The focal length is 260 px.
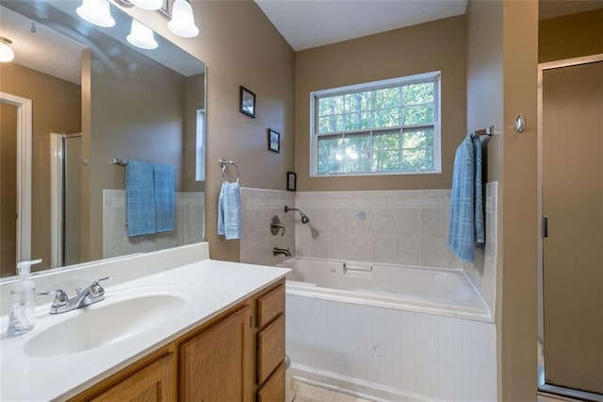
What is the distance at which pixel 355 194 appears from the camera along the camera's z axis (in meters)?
2.66

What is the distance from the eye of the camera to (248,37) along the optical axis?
6.73ft

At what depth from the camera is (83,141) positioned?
1009 millimetres

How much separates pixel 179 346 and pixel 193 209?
38.0 inches

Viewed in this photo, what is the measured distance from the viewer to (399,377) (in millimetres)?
1549

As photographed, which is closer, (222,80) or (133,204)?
(133,204)

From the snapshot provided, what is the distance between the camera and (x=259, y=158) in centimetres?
220

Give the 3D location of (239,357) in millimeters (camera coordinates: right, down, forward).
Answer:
(-229, 577, 949)

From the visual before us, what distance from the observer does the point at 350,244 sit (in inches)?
105

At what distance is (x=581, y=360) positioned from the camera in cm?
173

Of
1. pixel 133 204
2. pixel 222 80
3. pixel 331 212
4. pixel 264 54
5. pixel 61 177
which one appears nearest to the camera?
pixel 61 177

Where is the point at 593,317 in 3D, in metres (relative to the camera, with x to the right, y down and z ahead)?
(1.96, 0.78, 1.72)

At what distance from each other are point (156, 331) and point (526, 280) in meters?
1.54

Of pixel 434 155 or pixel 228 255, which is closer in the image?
pixel 228 255

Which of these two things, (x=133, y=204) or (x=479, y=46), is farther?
(x=479, y=46)

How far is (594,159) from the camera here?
1.73m

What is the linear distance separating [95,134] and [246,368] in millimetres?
1115

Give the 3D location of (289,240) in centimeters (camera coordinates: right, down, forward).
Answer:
(-13, 42, 274)

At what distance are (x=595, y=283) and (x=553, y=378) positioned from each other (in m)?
0.71

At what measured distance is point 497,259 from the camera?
4.44 ft

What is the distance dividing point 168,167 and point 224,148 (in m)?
0.44

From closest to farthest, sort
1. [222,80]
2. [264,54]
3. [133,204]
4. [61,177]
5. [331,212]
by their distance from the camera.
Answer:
[61,177]
[133,204]
[222,80]
[264,54]
[331,212]

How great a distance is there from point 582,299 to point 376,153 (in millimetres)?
1876
